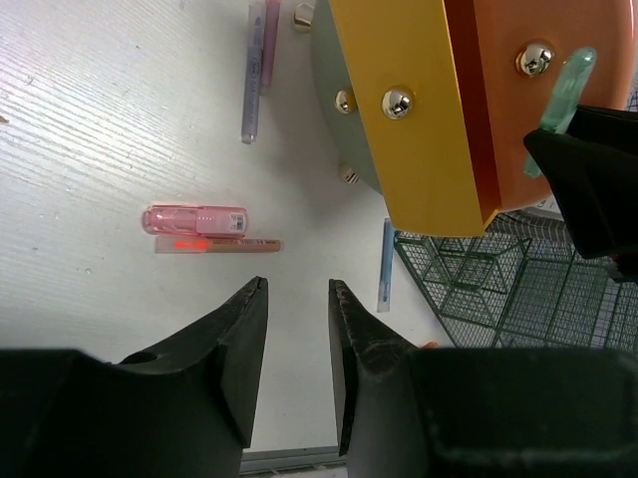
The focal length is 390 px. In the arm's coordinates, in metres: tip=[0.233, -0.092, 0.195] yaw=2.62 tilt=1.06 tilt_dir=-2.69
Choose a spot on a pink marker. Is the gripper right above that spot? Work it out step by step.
Pink marker: at (206, 221)
Going straight down, the gripper lands at: (121, 251)
Offset right in the picture: about 0.061 m
Offset up in the picture: about 0.021 m
Picture right, in the arm's axes = (cos(yaw), sin(yaw)) = (cos(2.62), sin(2.62)) = (-0.867, 0.498)
Picture up, in the arm's axes = (-sin(yaw), cos(yaw)) = (-0.498, -0.867)
Move = offset right * picture right + offset up * picture up = 0.061 * (-0.867, 0.498) + 0.021 * (-0.498, -0.867) = (-0.063, 0.012) m
Goal = tip + move = (0.233, -0.092) + (-0.063, 0.012) = (0.170, -0.080) m
Length of the move = sqrt((-0.063)^2 + 0.012^2) = 0.064 m
Lined up (within 0.02 m)? 0.064 >= 0.02, so no
